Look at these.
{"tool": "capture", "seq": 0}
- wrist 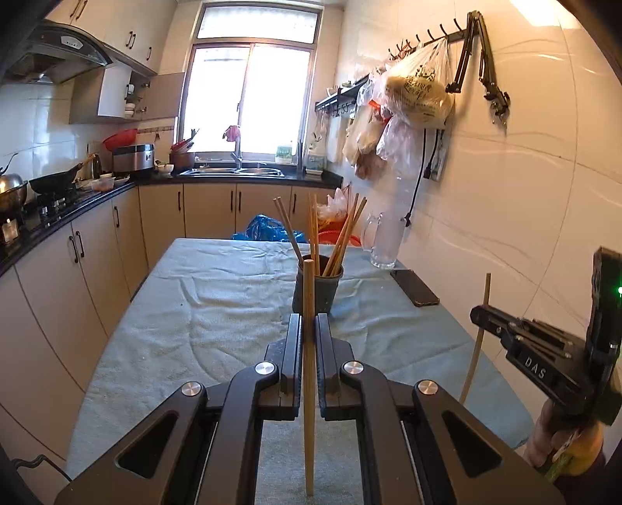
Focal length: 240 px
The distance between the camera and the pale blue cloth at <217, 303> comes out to 43.3 centimetres.
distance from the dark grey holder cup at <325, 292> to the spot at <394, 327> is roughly 16.3 centimetres
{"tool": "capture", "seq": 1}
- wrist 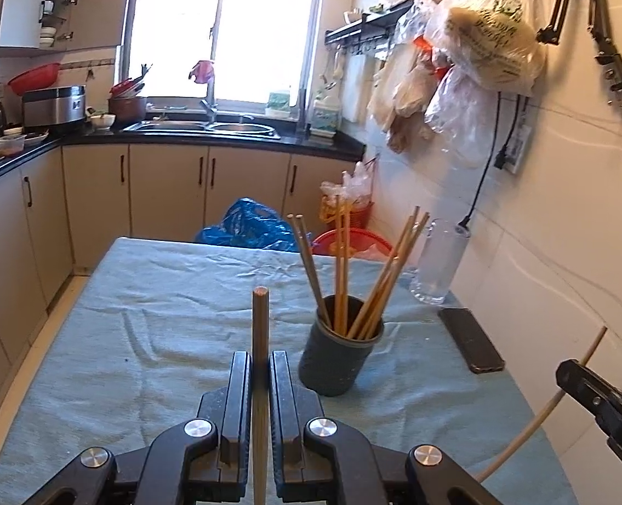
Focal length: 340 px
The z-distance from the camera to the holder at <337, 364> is 35.9 centimetres.
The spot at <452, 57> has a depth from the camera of 61.0 centimetres.
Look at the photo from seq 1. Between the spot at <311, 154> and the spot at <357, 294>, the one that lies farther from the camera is the spot at <311, 154>.
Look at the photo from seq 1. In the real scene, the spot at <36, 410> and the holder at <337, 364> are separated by 34.5 centimetres, point to point.
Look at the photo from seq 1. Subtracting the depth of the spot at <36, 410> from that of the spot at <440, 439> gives 10.8 centimetres.
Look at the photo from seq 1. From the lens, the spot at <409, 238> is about 37.4 centimetres away.
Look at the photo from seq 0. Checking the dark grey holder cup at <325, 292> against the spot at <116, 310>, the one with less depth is the dark grey holder cup at <325, 292>.
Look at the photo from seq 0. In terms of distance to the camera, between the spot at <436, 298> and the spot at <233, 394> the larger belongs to the spot at <436, 298>.
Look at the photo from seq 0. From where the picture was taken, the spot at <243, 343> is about 35.7 centimetres away.
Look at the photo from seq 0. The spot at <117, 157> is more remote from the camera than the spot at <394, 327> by 68.0 centimetres.
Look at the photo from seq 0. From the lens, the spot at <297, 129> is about 193.3 centimetres away.
